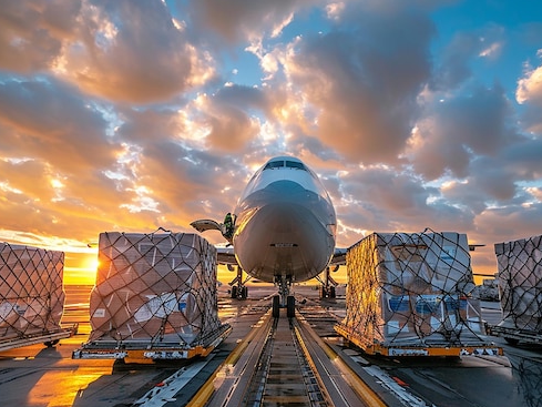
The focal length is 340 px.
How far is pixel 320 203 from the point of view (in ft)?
38.3

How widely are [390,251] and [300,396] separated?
389cm

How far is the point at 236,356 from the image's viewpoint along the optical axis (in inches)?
310

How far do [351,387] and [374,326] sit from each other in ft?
8.08

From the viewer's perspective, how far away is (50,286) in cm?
998

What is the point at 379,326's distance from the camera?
286 inches

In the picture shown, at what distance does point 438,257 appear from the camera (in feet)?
24.4

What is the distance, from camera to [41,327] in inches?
378

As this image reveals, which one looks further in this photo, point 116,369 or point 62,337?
point 62,337

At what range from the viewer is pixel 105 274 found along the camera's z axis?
7490 millimetres

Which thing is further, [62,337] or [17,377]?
[62,337]

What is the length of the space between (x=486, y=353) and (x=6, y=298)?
11.1 metres

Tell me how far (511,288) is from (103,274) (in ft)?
36.1

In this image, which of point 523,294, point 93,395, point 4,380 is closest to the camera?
point 93,395

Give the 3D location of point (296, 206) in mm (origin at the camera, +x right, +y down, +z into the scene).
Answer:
(814, 119, 10507)

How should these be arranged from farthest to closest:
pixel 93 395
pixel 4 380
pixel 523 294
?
pixel 523 294, pixel 4 380, pixel 93 395

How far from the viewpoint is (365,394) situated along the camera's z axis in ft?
16.4

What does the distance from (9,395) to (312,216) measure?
8115 mm

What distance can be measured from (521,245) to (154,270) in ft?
33.0

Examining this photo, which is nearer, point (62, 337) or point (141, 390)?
point (141, 390)

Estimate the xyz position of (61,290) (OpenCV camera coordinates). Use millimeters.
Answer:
(-6302, 2626, 10400)

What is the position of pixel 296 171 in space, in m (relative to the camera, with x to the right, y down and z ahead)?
(1.02, -1.23, 13.13)

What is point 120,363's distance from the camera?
24.7 feet
